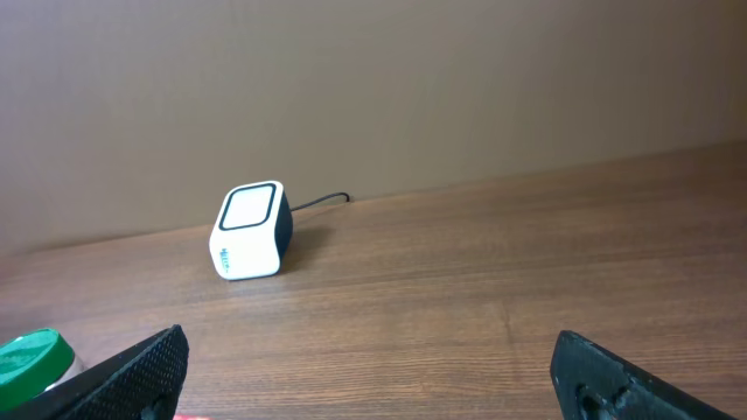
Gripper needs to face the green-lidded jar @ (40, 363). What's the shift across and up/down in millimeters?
254 millimetres to the left and 157 millimetres down in the tool frame.

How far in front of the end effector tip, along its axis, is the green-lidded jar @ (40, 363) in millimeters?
Approximately 139 millimetres.

